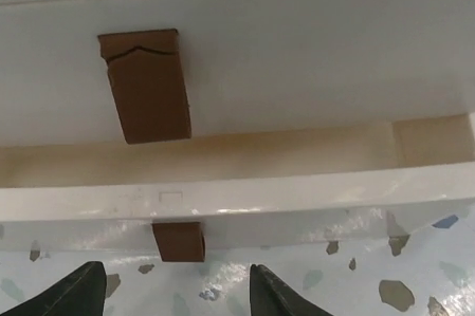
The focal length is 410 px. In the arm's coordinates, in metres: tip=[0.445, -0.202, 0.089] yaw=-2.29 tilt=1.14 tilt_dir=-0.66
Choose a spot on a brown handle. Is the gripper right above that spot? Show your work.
Brown handle: pixel (179, 240)
Spot straight below the gripper: (198, 291)
Gap right in the image ≈ -0.003 m
Gap up in the image ≈ 0.017 m
Image right, in the arm's axes = (cos(yaw), sin(yaw)) = (cos(-2.29), sin(-2.29)) = (-0.659, -0.752)
Image up, in the arm's axes = (-sin(yaw), cos(yaw)) = (0.752, -0.659)
Move = gap right × image right + gap up × image up = -0.003 × (-0.659, -0.752) + 0.017 × (0.752, -0.659) = (0.015, -0.009) m
Target = tip + move = (0.445, -0.202) + (0.015, -0.009) = (0.460, -0.211) m
Distance to move = √(0.015² + (-0.009)²) = 0.017 m
Lined up (within 0.02 m)? 0.017 < 0.02, so yes
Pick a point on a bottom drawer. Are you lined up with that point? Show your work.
Bottom drawer: pixel (171, 199)
Spot straight below the gripper: (198, 291)
Gap right in the image ≈ -0.002 m
Gap up in the image ≈ 0.027 m
Image right, in the arm's axes = (cos(yaw), sin(yaw)) = (cos(-2.29), sin(-2.29)) = (-0.659, -0.752)
Image up, in the arm's axes = (-sin(yaw), cos(yaw)) = (0.752, -0.659)
Move = gap right × image right + gap up × image up = -0.002 × (-0.659, -0.752) + 0.027 × (0.752, -0.659) = (0.022, -0.016) m
Target = tip + move = (0.445, -0.202) + (0.022, -0.016) = (0.467, -0.218) m
Distance to move = √(0.022² + (-0.016)²) = 0.027 m
Lined up (within 0.02 m)? 0.027 ≥ 0.02, so no
